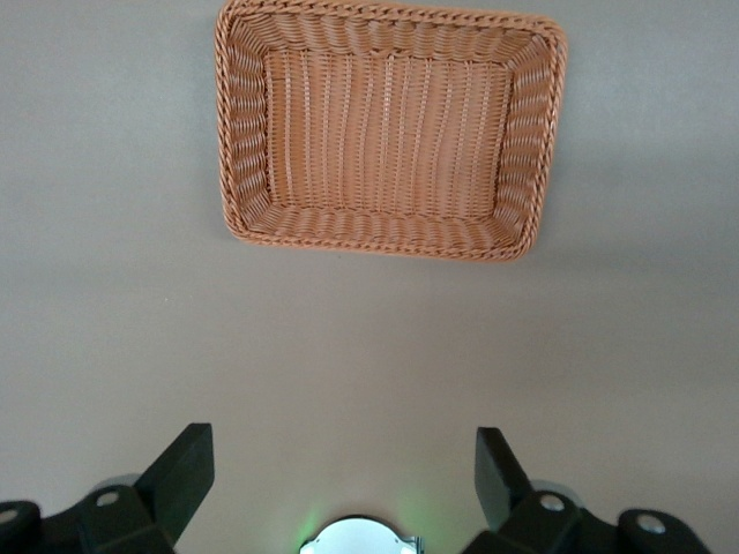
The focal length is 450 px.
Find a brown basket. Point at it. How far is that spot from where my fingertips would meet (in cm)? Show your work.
Where the fingertips would meet: pixel (345, 451), depth ≈ 16.4 cm
Brown basket: pixel (386, 127), depth ≈ 51.0 cm
Ahead = object depth - fingertip depth = 51.0 - 16.4 = 34.6 cm
Right of the fingertips ≈ 2.5 cm
Down from the fingertips ≈ -23.9 cm
Distance = sqrt(ahead^2 + right^2 + down^2) = sqrt(34.6^2 + 2.5^2 + (-23.9)^2) = 42.1 cm
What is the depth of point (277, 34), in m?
0.46
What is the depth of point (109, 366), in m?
0.62
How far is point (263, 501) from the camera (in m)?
0.69
